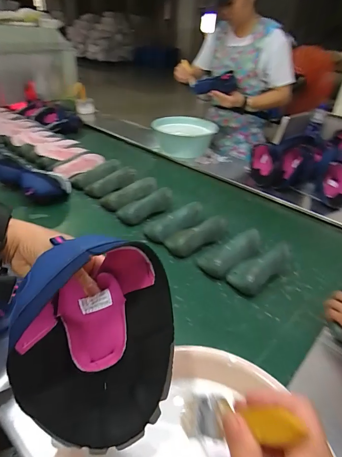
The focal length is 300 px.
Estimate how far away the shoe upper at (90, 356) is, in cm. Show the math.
Edges: (94, 234), (94, 451)
Actual size ≈ 22.3 cm
Apparent size = 451 − 234 = 217 px
Distance from the camera = focal length × actual size / apparent size = 300 × 22.3 / 217 = 30.8 cm
